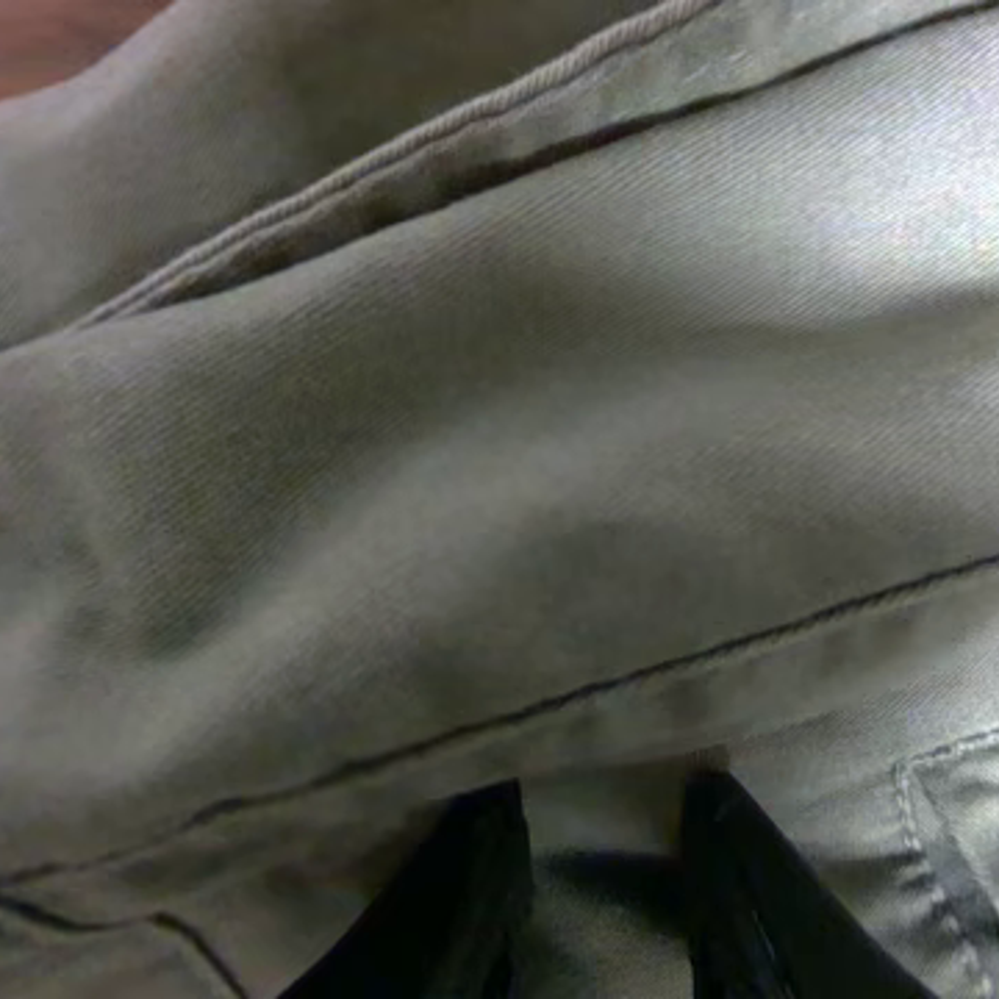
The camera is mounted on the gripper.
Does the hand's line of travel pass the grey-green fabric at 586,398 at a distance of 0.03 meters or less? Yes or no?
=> no
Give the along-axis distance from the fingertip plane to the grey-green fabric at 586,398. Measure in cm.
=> around 1.2 centimeters
